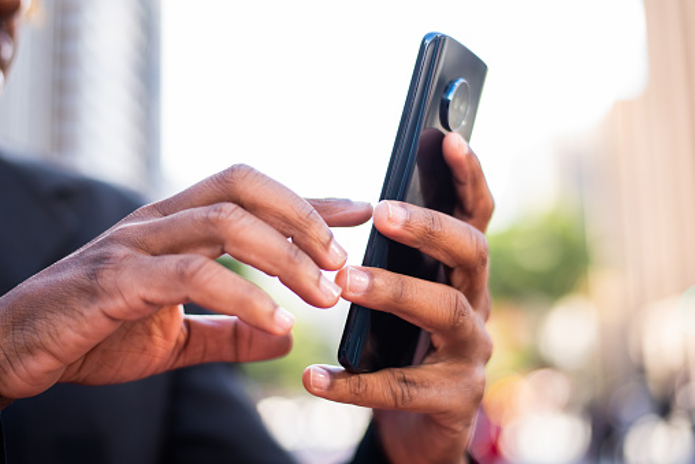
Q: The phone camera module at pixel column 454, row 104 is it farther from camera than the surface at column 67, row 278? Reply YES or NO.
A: YES.
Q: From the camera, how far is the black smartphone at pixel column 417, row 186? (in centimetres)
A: Approximately 41.7 centimetres.
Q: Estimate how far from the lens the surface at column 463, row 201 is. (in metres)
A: Approximately 0.443 metres.
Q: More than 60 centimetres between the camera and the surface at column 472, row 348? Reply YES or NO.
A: NO.
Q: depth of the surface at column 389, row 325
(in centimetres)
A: Approximately 42.1 centimetres.
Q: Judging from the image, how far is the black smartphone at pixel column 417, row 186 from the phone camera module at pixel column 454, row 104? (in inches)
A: Approximately 1.7 inches.
